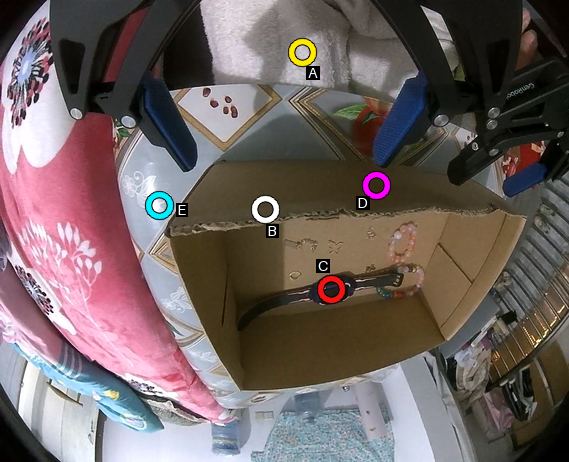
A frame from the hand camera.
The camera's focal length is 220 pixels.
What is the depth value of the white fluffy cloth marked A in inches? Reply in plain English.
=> The picture puts the white fluffy cloth marked A at a depth of 6.0 in.
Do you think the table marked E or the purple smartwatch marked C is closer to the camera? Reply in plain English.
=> Between the table marked E and the purple smartwatch marked C, the one closer to the camera is the table.
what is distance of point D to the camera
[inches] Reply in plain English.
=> The picture puts point D at a depth of 5.0 in.
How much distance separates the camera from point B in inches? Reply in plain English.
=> The camera sees point B at a depth of 3.7 in.
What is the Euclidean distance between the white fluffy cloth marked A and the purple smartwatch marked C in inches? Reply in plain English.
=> The segment joining the white fluffy cloth marked A and the purple smartwatch marked C has a length of 10.4 in.
